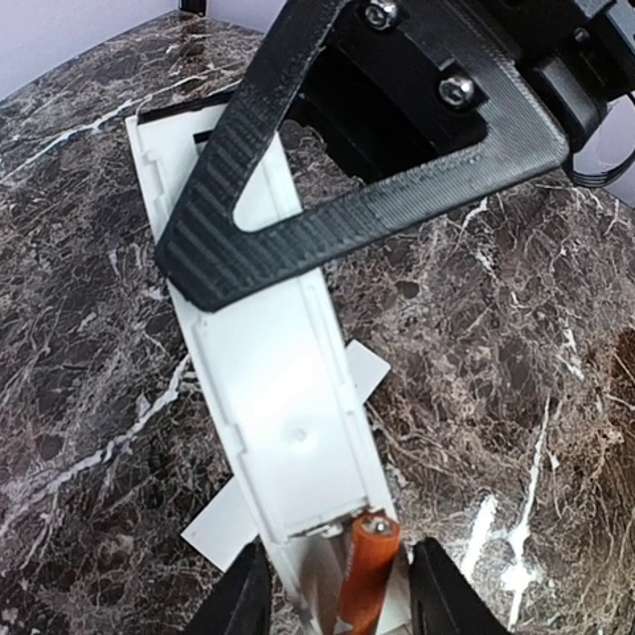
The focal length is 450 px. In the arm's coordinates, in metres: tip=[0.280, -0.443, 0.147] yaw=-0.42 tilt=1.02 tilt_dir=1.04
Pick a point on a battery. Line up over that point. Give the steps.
Battery: at (375, 536)
Going straight down, the gripper lands at: (341, 559)
Gap right in the picture ≈ 0.004 m
Gap up in the picture ≈ 0.003 m
Picture right, in the arm's axes = (cos(yaw), sin(yaw)) = (cos(-0.42), sin(-0.42)) = (0.913, -0.408)
Picture up, in the arm's axes = (-sin(yaw), cos(yaw)) = (0.408, 0.913)
Move = gap right · picture right + gap up · picture up = 0.004 · (0.913, -0.408) + 0.003 · (0.408, 0.913) = (0.005, 0.001) m
New position = tip + move = (0.280, -0.443) + (0.005, 0.001) = (0.285, -0.442) m
Length of the move = √(0.005² + 0.001²) = 0.005 m
Already lined up (within 0.02 m)? 0.005 < 0.02, so yes
